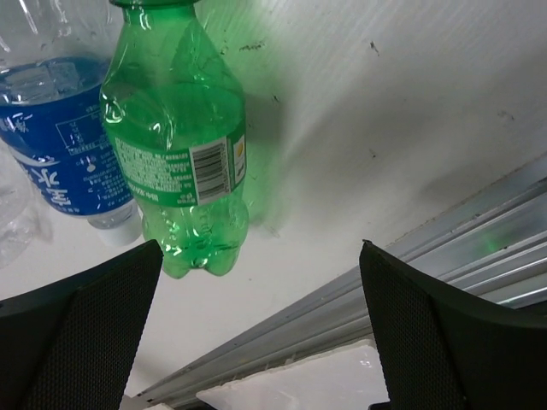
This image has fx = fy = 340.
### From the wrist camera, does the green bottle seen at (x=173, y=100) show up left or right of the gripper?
left

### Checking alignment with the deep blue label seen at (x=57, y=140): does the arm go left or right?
left

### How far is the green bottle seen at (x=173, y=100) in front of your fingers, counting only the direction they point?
approx. 3.8 centimetres

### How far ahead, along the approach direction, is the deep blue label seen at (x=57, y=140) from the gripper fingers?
approx. 4.1 centimetres

